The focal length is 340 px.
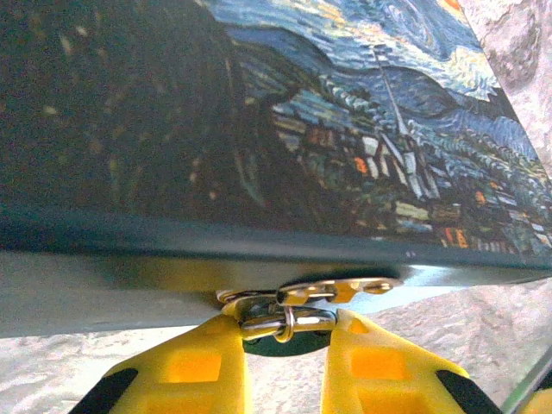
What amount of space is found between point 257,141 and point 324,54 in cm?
3.2

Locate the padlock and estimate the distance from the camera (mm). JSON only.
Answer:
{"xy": [285, 322], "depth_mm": 79}

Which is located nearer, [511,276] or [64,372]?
[511,276]

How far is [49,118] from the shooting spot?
4.4 centimetres

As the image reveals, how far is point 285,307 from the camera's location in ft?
0.260

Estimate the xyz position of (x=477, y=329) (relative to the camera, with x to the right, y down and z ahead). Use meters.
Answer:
(0.170, 0.105, 0.288)

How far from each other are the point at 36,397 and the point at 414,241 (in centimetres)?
14.3

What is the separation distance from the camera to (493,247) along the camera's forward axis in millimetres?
77

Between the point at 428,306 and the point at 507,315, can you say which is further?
the point at 507,315

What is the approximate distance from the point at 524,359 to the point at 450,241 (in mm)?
370

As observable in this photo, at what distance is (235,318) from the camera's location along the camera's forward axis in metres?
0.084

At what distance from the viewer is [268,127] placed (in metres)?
0.061

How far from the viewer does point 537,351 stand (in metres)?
0.354

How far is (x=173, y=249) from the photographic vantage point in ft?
0.149

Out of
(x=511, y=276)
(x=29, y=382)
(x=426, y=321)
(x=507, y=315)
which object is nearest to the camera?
(x=511, y=276)

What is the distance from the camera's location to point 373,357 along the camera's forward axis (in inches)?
2.66

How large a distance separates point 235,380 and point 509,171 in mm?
91

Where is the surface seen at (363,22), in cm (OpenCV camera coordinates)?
(2.2, -4.8, 8.8)

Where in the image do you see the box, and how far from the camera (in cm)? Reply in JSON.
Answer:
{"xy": [345, 129], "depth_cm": 7.0}
